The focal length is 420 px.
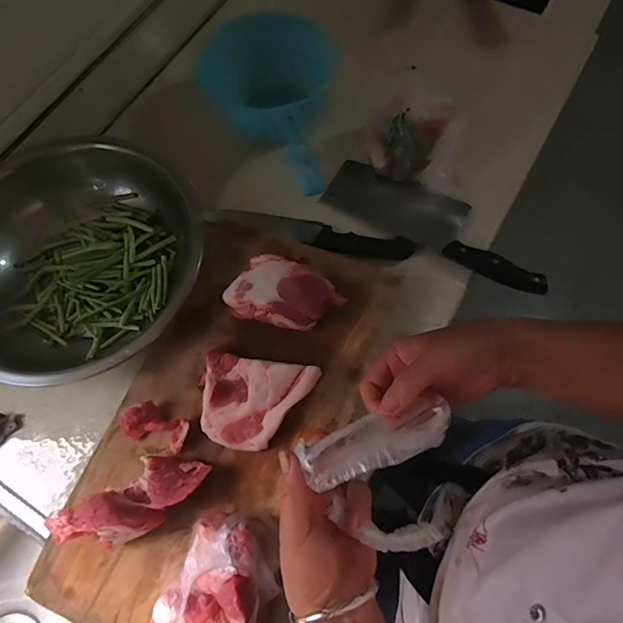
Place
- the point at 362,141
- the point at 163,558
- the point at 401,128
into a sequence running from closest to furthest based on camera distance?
the point at 163,558, the point at 401,128, the point at 362,141

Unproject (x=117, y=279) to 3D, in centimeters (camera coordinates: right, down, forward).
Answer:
(-23.9, -4.0, 51.5)

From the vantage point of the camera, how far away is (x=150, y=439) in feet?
1.462

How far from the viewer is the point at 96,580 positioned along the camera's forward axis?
0.405 m

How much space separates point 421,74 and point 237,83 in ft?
0.934

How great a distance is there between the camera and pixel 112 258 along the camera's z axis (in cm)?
52.5

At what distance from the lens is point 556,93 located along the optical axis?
61.8 cm

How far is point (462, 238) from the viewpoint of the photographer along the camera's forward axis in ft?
1.947

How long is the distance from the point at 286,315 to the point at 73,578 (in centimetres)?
32.7

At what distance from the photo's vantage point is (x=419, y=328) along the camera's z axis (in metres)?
0.503

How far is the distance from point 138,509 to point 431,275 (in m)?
0.415

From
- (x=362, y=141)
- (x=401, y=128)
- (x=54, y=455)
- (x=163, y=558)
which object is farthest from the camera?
(x=362, y=141)

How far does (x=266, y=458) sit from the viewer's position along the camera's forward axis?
0.434 meters

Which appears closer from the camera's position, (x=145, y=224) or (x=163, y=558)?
(x=163, y=558)

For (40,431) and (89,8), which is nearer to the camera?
(40,431)

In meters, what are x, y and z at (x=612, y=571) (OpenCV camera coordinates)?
(0.149, 0.129, 0.208)

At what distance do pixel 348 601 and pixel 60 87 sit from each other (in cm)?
73.8

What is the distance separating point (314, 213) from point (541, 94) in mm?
389

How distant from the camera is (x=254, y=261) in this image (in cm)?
46.3

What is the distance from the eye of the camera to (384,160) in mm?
571

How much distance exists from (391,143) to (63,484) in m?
0.571

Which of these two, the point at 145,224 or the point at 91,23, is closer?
the point at 145,224

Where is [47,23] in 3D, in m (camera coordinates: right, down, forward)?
(-0.359, -0.392, 0.571)
